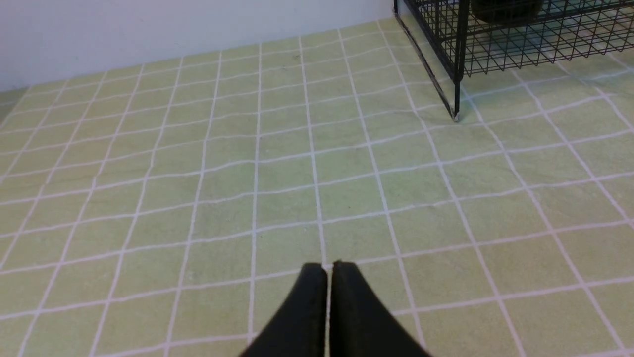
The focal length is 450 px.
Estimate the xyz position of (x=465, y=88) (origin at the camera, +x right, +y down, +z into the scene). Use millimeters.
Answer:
(135, -88, 413)

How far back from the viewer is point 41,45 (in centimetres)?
51.8

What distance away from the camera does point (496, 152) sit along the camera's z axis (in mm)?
345

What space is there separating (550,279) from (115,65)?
51.6 cm

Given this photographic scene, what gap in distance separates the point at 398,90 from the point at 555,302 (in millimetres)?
242

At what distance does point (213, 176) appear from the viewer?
14.63 inches

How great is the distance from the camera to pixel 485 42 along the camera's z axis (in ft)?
1.533

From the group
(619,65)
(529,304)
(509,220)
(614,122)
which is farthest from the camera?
(619,65)

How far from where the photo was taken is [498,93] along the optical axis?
40.0 centimetres

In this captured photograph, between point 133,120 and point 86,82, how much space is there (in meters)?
0.131

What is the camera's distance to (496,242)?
28.5 centimetres

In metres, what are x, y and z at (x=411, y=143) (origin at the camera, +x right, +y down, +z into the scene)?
(0.076, -0.034, 0.368)

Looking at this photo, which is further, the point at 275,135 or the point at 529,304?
the point at 275,135

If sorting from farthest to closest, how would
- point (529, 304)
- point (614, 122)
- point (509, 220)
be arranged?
point (614, 122) → point (509, 220) → point (529, 304)

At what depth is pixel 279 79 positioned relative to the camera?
47.7cm

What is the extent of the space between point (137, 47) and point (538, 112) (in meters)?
0.442

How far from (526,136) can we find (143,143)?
33.6 centimetres

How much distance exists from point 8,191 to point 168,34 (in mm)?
246

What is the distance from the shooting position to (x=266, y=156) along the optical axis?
0.381m

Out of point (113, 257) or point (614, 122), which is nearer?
point (113, 257)

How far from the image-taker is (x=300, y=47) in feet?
1.713

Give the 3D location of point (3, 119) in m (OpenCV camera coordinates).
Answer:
(-0.347, -0.071, 0.493)

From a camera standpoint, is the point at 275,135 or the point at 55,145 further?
the point at 55,145
